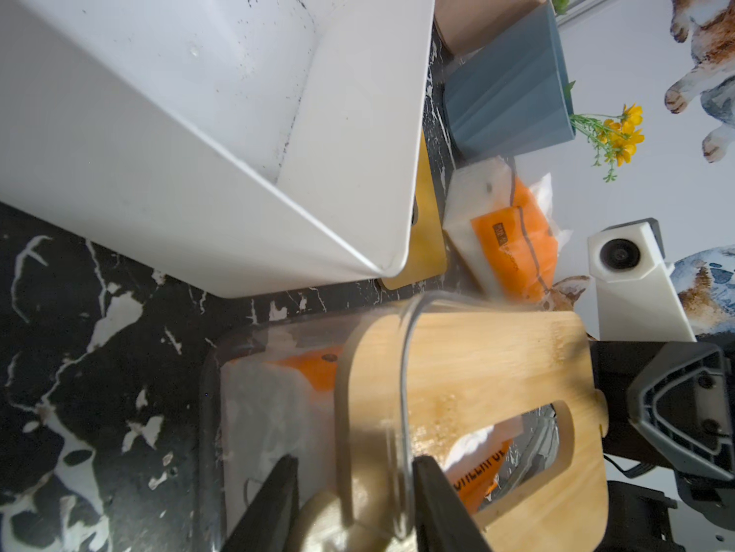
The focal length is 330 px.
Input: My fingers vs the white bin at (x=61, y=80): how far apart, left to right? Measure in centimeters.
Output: Left 4.9 cm
